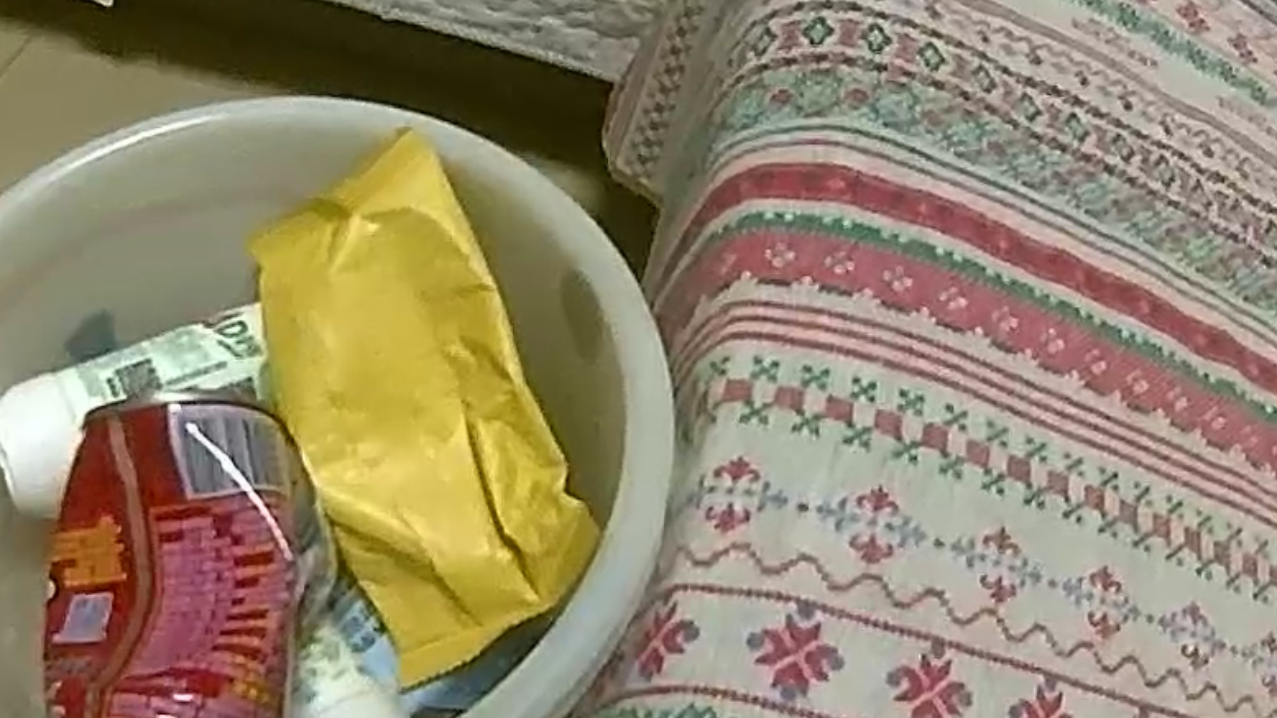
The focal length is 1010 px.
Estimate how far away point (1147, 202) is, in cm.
25.0
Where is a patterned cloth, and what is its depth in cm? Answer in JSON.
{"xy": [1029, 265], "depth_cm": 22.9}
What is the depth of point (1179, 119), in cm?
27.7
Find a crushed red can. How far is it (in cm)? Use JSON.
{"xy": [189, 546], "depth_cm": 21.1}
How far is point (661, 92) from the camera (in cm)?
46.2
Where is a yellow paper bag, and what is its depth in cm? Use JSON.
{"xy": [418, 428], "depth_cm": 24.3}
